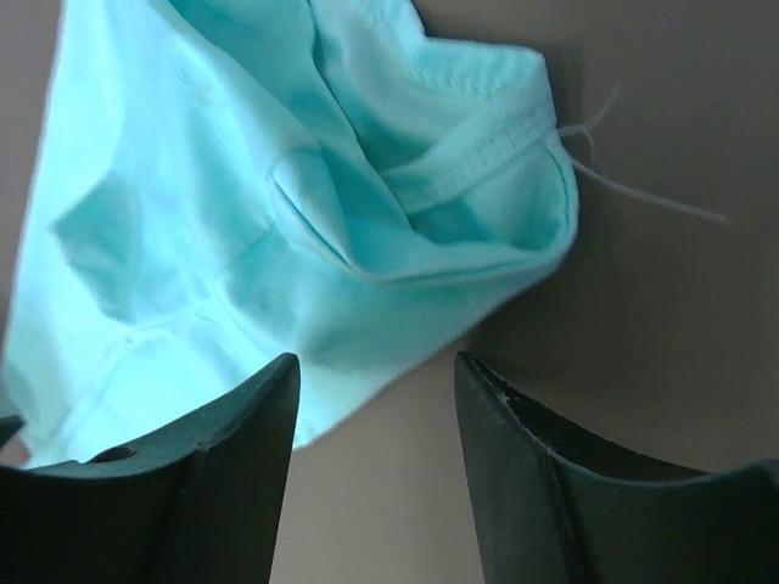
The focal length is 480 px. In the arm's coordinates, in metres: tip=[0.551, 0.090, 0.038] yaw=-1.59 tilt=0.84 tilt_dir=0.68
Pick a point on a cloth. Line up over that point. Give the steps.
Cloth: pixel (318, 181)
Where the gripper would land: (382, 358)
Error right in the picture ≈ -0.007 m
Error up in the picture ≈ 0.055 m
Picture right, in the arm's axes = (cos(yaw), sin(yaw)) = (cos(-1.59), sin(-1.59)) = (-0.019, -1.000)
Picture up, in the arm's axes = (-sin(yaw), cos(yaw)) = (1.000, -0.019)
Move = error right × picture right + error up × picture up = -0.007 × (-0.019, -1.000) + 0.055 × (1.000, -0.019) = (0.055, 0.006) m
Target = tip + move = (0.551, 0.090) + (0.055, 0.006) = (0.606, 0.096) m
Distance to move = √(0.055² + 0.006²) = 0.055 m
Lined up before the move (within 0.02 m)? 0.055 ≥ 0.02, so no
